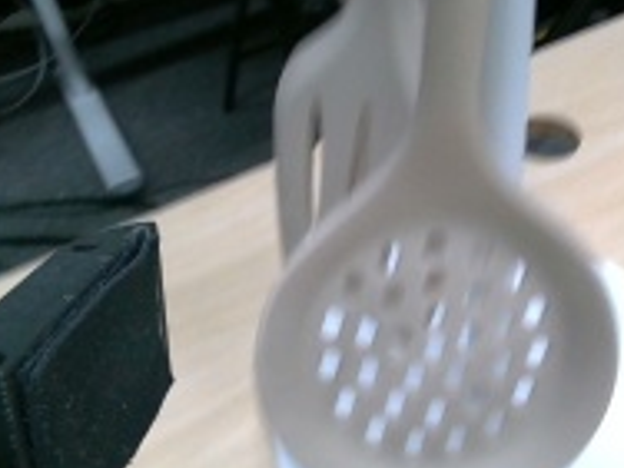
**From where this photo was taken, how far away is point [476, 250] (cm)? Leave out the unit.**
19.4

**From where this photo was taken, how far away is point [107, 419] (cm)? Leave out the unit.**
8.8

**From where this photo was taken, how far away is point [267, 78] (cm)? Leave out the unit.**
172.0

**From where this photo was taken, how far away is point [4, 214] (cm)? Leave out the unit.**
147.9

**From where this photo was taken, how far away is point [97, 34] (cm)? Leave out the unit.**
191.3

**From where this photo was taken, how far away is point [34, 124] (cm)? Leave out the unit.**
168.8

